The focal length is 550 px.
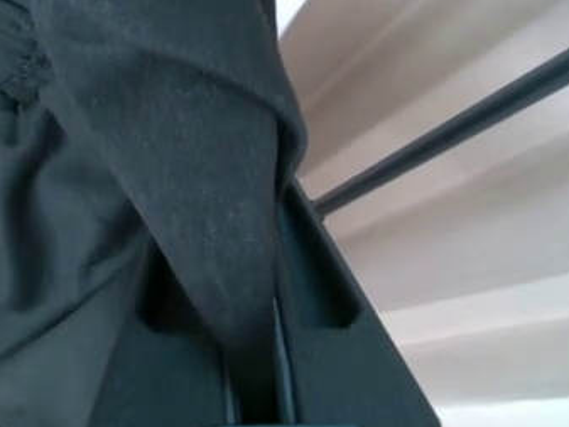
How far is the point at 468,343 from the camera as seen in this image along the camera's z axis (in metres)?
0.786

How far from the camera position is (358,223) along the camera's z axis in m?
0.887

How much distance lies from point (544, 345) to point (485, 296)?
0.260 ft

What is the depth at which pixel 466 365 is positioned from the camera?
0.799 metres

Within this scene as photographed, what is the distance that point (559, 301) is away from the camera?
0.661 m

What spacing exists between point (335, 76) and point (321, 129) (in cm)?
7.5

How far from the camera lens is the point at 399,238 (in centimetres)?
81.1

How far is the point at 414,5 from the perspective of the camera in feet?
2.112

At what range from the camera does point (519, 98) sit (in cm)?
35.7

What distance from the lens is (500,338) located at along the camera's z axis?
74.2 cm

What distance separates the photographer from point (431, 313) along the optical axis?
799mm

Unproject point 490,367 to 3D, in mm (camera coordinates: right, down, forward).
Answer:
(259, 196, 769)

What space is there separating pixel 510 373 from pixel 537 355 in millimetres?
52

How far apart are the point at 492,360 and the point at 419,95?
36.9 cm

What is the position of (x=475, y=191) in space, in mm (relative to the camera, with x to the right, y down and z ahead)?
(221, -27, 692)

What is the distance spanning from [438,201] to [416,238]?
6.7 centimetres

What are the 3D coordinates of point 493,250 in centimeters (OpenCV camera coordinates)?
(23.8, 4.2, 68.7)

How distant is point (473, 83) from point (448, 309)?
1.089 feet
